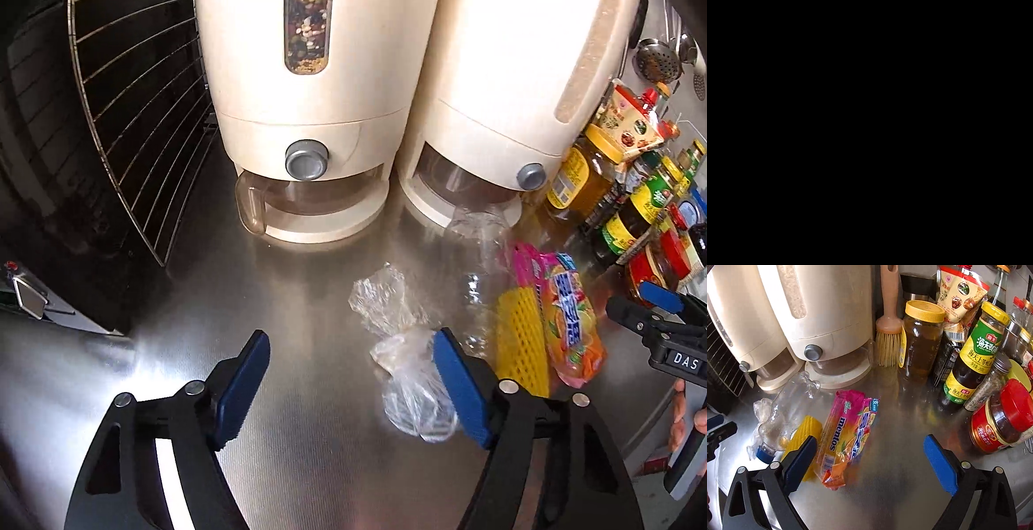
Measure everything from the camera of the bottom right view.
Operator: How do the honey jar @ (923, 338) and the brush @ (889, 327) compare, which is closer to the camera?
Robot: The honey jar
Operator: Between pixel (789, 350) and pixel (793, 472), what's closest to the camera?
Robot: Pixel (793, 472)
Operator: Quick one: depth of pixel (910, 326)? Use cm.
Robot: 17.2cm
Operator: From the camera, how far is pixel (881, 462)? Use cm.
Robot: 17.5cm
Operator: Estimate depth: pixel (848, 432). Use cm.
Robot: 20.0cm
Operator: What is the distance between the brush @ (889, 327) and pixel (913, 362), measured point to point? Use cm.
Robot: 7.3cm
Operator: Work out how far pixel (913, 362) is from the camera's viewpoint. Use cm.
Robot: 20.9cm
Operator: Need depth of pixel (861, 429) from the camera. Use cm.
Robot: 19.0cm
